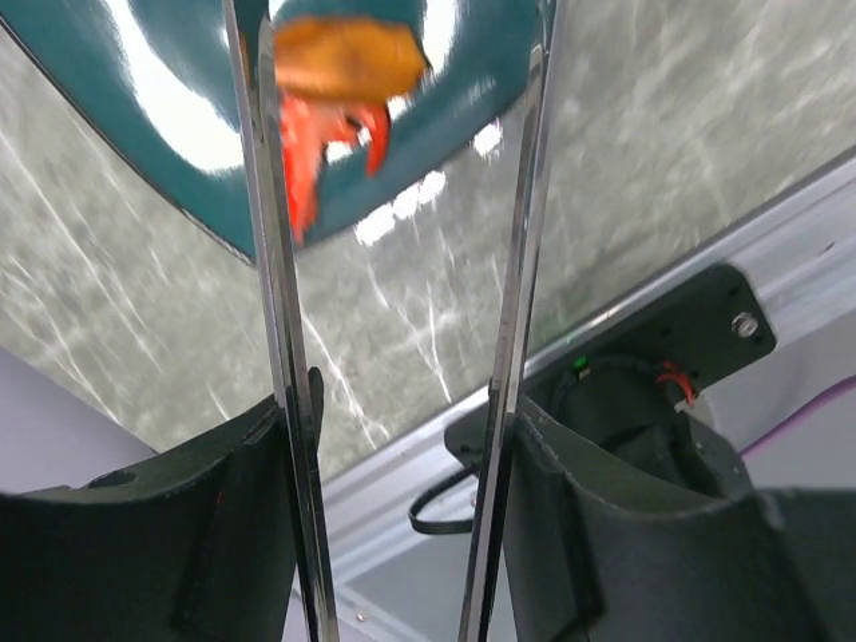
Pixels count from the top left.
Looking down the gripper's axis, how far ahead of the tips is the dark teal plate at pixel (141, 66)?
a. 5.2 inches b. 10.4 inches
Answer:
a
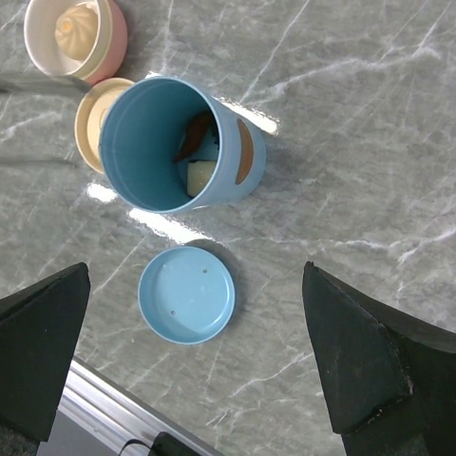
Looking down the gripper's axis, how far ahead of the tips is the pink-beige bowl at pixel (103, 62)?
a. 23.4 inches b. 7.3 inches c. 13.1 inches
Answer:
c
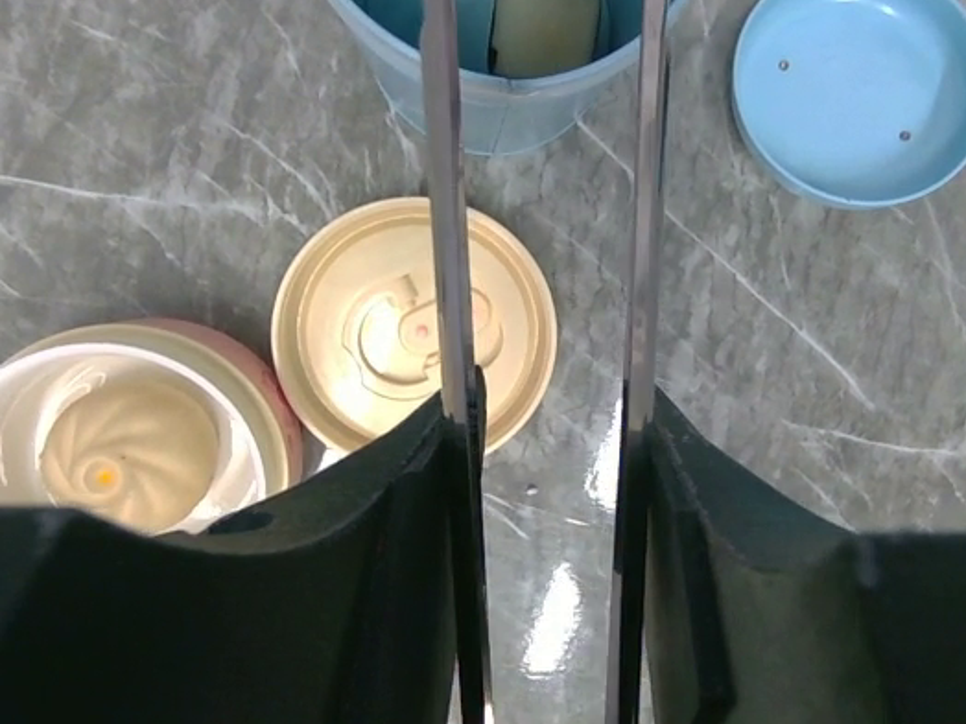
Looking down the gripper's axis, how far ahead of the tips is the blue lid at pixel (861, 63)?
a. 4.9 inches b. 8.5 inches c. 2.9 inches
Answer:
b
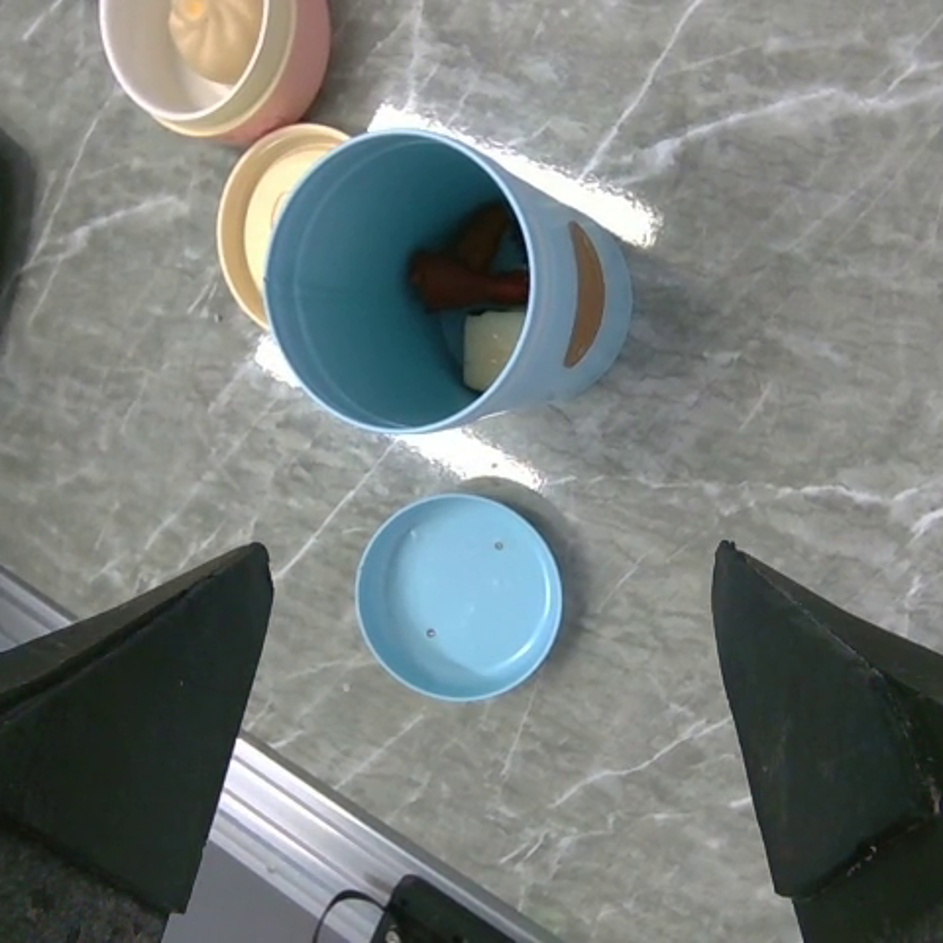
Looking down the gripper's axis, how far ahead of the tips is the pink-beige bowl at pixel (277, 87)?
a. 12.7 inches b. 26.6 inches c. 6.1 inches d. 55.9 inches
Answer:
a
